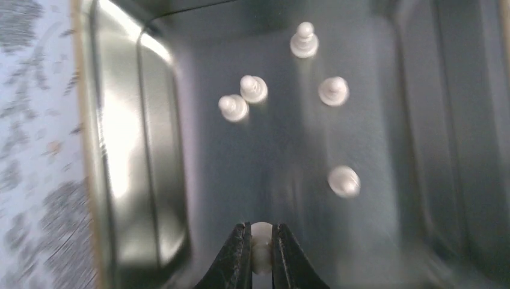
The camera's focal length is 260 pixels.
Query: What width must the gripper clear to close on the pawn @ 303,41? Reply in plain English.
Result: Roughly 1.5 cm.
